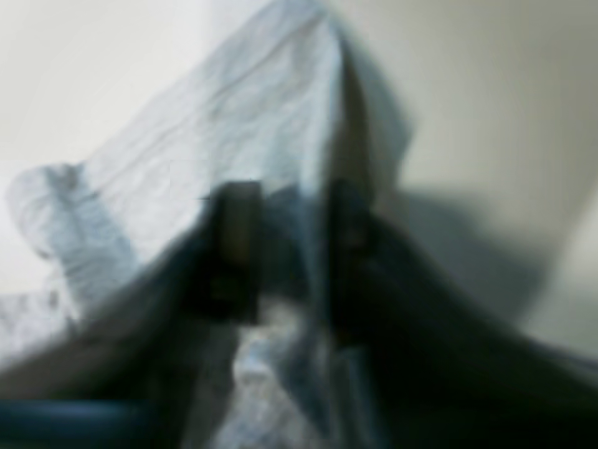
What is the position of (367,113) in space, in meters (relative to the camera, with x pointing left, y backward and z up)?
(-0.023, -0.116, 0.037)

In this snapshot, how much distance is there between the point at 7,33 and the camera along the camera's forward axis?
0.175 m

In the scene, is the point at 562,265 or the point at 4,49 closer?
the point at 562,265

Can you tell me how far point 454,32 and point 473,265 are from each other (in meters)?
0.077

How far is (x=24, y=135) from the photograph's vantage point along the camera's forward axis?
0.164 meters

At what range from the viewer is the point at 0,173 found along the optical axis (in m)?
0.167

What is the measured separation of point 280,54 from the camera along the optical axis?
121mm

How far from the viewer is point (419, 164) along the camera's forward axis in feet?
0.373

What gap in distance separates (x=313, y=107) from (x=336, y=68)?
1.6cm

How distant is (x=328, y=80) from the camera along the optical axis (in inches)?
4.55

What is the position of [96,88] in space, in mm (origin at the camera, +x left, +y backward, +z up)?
(93, -154, 62)

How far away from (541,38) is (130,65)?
15.7 cm

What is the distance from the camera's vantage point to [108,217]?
137 mm

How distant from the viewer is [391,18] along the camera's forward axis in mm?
121

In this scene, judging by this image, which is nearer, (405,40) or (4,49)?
(405,40)

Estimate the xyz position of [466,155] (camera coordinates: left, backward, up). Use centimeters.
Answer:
(-5.3, -11.0, 2.2)

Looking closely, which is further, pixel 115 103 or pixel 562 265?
pixel 115 103

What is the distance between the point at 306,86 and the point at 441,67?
0.149 ft

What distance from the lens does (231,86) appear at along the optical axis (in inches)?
4.97

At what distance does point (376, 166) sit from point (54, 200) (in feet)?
0.438

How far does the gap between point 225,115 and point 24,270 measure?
11.6 cm
